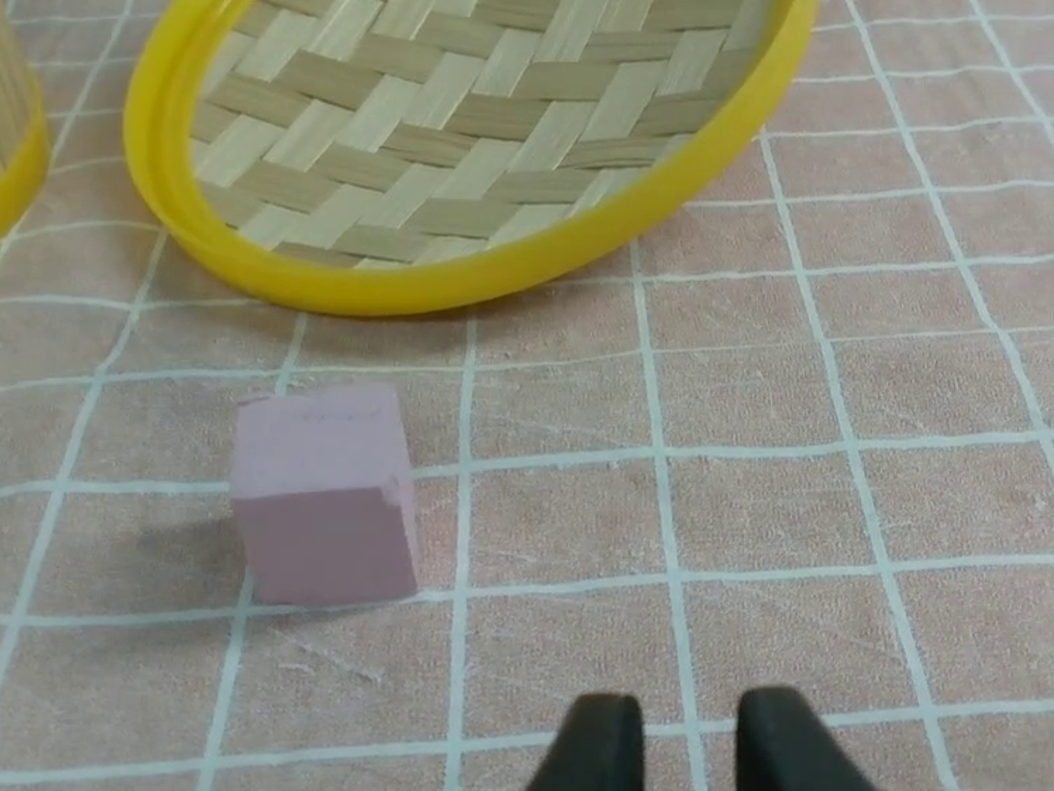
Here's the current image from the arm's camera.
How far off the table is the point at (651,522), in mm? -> About 0 millimeters
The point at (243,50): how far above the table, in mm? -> About 20 millimeters
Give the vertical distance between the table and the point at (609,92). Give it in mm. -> About 28 millimeters
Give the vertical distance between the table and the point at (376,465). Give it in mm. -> About 34 millimeters
